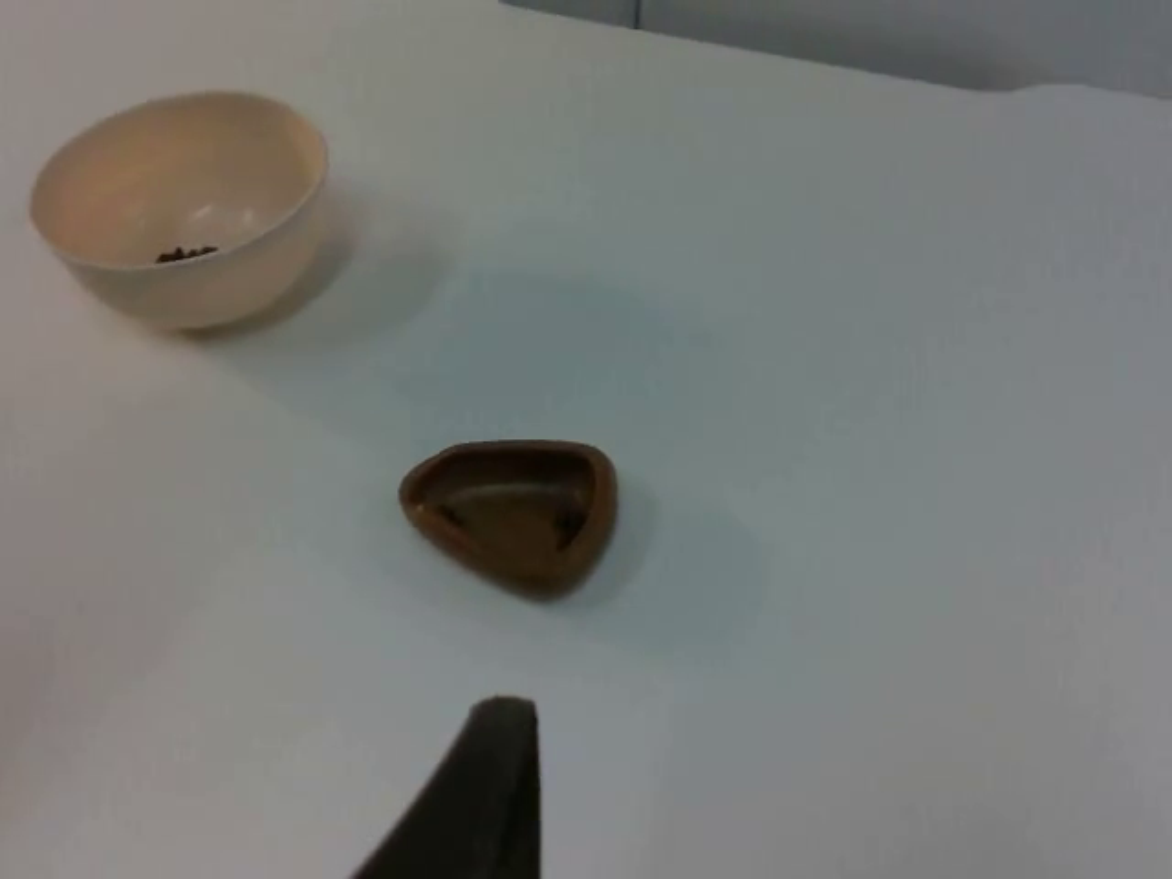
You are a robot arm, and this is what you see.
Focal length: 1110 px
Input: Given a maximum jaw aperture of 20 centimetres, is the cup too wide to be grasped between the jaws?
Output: No.
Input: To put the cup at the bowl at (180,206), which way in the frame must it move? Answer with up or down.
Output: Up.
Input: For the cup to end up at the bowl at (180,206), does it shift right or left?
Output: Left.
